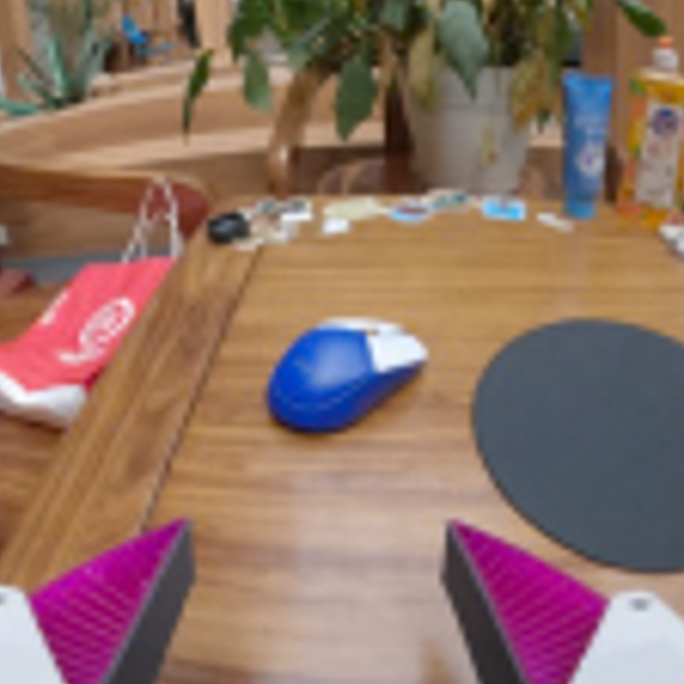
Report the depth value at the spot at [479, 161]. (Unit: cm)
Approximately 94.1 centimetres.
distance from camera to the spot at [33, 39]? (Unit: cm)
Close to 412.7 centimetres.
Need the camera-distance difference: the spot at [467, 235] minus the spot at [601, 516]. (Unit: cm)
Close to 27.1 centimetres.
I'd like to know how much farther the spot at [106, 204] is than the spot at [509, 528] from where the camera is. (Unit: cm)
by 50.8 centimetres
